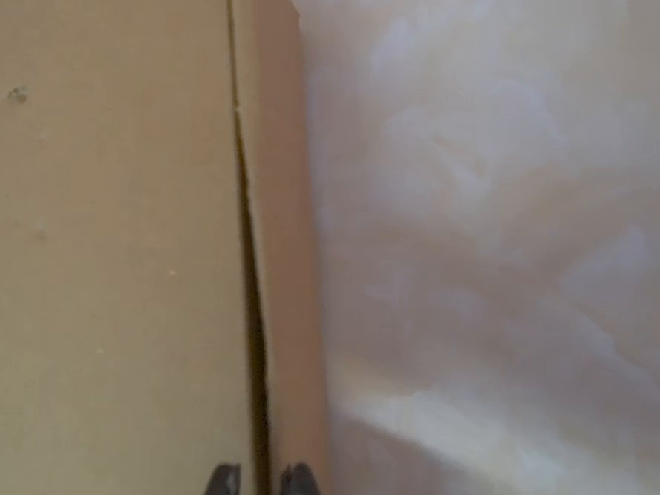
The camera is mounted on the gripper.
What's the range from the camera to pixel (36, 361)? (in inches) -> About 4.8 inches.
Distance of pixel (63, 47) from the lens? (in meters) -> Looks like 0.117 meters.
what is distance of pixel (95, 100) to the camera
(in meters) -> The depth is 0.116 meters.
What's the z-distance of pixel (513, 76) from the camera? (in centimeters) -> Roughly 15.1 centimeters from the viewpoint.
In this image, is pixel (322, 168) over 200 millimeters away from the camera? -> no
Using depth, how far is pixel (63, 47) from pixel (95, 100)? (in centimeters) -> Best guess: 1.7 centimeters.
